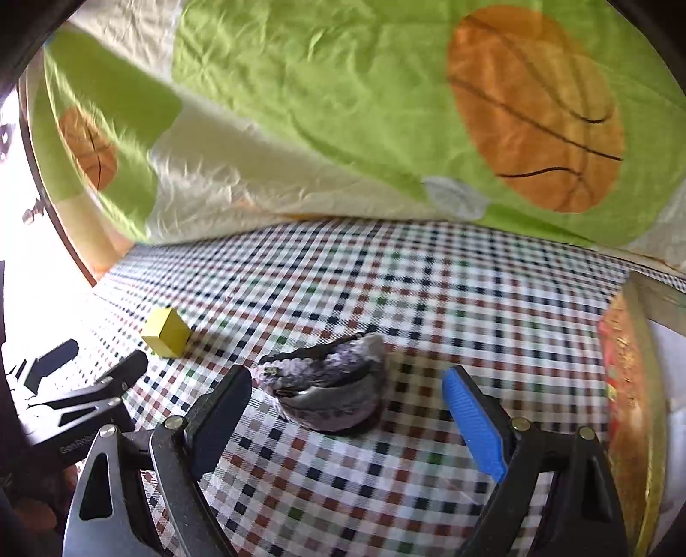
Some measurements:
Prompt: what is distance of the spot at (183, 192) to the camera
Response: 8.9 inches.

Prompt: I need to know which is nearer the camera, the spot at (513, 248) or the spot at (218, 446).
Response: The spot at (218, 446), I think.

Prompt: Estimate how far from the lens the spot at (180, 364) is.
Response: Roughly 7.0 inches from the viewpoint.

